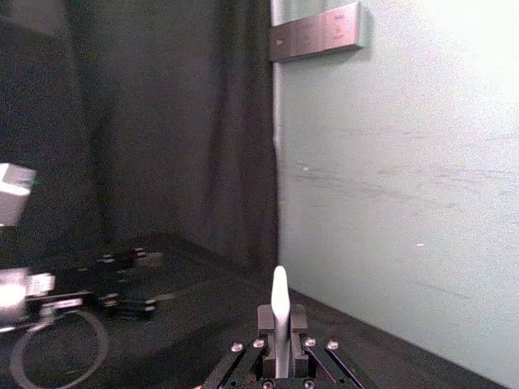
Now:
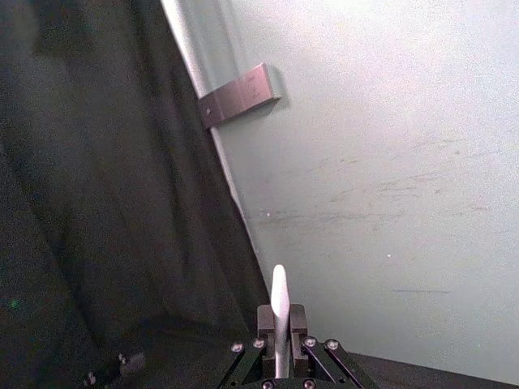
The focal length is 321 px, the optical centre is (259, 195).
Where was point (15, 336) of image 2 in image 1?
[35, 206]
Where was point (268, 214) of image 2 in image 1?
[306, 168]
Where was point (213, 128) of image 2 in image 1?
[278, 63]
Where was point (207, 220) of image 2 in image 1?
[242, 156]
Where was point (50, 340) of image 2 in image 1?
[65, 221]
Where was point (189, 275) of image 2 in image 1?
[209, 205]
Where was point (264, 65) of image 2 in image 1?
[359, 5]
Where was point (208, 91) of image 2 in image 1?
[286, 19]
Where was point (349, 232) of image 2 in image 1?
[386, 210]
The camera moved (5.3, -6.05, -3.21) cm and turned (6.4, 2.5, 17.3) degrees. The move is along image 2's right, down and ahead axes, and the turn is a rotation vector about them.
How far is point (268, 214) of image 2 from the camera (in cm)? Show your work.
Match in image 1: (306, 168)
Lens distortion: small
With the camera's turn undone = (306, 168) rotated by (-6.4, -2.5, -17.3) degrees = (287, 193)
Disparity in y = 193 - 214 = -21 px
Pixels from centre = 193 - 195 = -2 px
Depth = (focal length · move down - pixels from centre · move ahead) / disparity = (321 · (-6.05) - (-2) · (-3.21)) / (-21) = (-1942.05 - 6.42) / (-21) = -1948.47 / (-21) = 92.8 cm
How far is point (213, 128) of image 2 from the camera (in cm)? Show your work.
Match in image 1: (278, 63)
Lens distortion: small
With the camera's turn undone = (278, 63) rotated by (-6.4, -2.5, -17.3) degrees = (230, 105)
Disparity in y = 105 - 128 = -23 px
Pixels from centre = 105 - 195 = -90 px
Depth = (focal length · move down - pixels from centre · move ahead) / disparity = (321 · (-6.05) - (-90) · (-3.21)) / (-23) = (-1942.05 - 288.9) / (-23) = -2230.95 / (-23) = 97.0 cm
